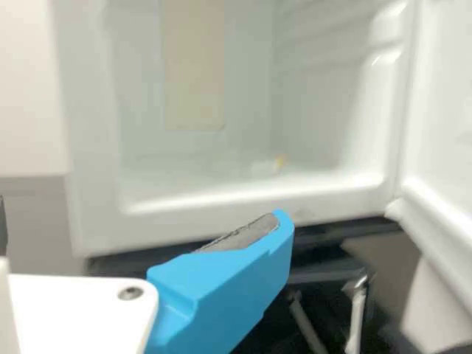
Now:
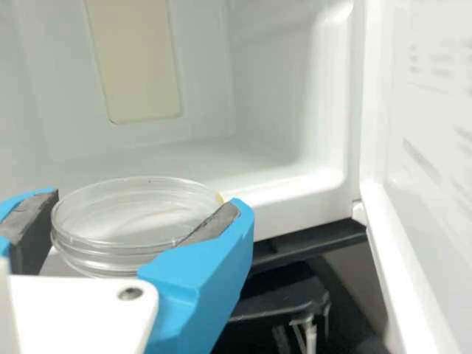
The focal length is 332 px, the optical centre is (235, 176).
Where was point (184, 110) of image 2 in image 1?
[228, 125]
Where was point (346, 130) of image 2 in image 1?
[387, 143]
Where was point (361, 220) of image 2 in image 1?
[393, 215]
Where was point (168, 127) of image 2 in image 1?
[213, 138]
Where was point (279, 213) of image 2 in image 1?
[332, 202]
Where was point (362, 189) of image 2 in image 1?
[398, 189]
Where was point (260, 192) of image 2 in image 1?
[318, 185]
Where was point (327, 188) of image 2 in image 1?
[369, 187]
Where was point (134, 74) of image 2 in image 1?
[192, 91]
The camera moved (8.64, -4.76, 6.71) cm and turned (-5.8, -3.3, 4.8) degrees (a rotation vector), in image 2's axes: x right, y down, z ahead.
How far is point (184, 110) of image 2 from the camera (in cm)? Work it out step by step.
In image 1: (228, 125)
Lens distortion: small
Corrected for the turn = (228, 125) rotated by (5.8, 3.3, -4.8) degrees = (241, 90)
Parallax in x = 241 - 184 = 57 px
Pixels from centre = 241 - 235 = 6 px
Depth = (focal length · move right - pixels from centre · move ahead) / parallax = (332 · 8.64 - 6 · 6.71) / 57 = (2868.48 - 40.26) / 57 = 2828.22 / 57 = 49.6 cm
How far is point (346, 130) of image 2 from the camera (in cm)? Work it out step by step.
In image 1: (387, 143)
Lens distortion: small
Corrected for the turn = (387, 143) rotated by (5.8, 3.3, -4.8) degrees = (409, 93)
Parallax in x = 409 - 346 = 63 px
Pixels from centre = 409 - 235 = 174 px
Depth = (focal length · move right - pixels from centre · move ahead) / parallax = (332 · 8.64 - 174 · 6.71) / 63 = (2868.48 - 1167.54) / 63 = 1700.94 / 63 = 27.0 cm
